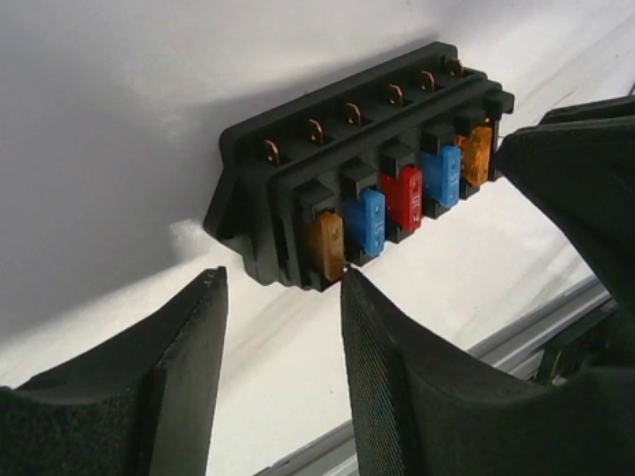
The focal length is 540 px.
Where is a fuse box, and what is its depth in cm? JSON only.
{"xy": [336, 172], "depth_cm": 14.6}
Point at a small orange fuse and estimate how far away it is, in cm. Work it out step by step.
Pixel: (477, 145)
Edges: (474, 130), (474, 185)
Size in pixels = 185 - 130 = 55 px
Actual size ≈ 1.8 cm
Depth = focal length * actual size / size in pixels = 540 * 1.8 / 55 = 17.7 cm
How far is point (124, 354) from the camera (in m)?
0.086
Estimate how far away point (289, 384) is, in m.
0.217
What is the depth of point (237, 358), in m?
0.192
